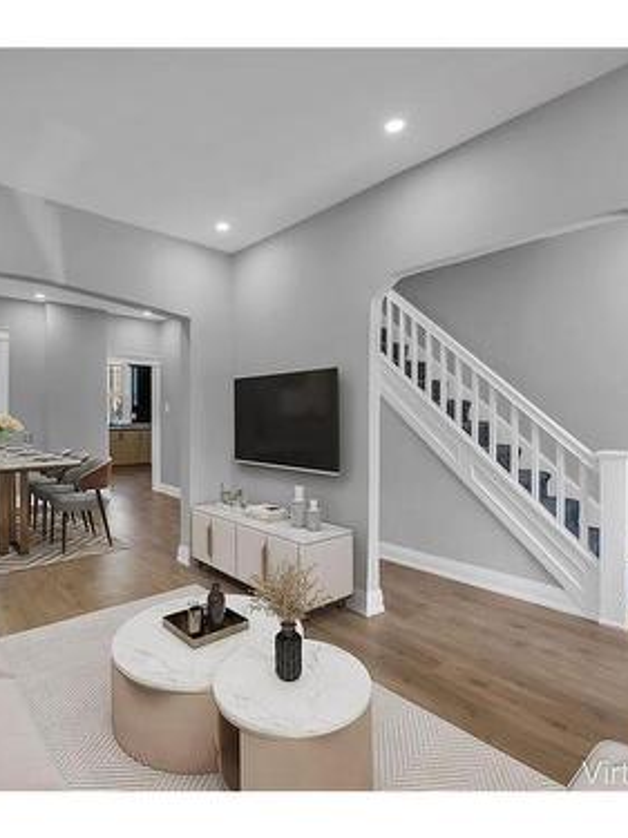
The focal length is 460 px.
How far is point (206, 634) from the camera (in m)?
1.947
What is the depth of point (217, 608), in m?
1.952
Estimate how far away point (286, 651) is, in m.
1.552
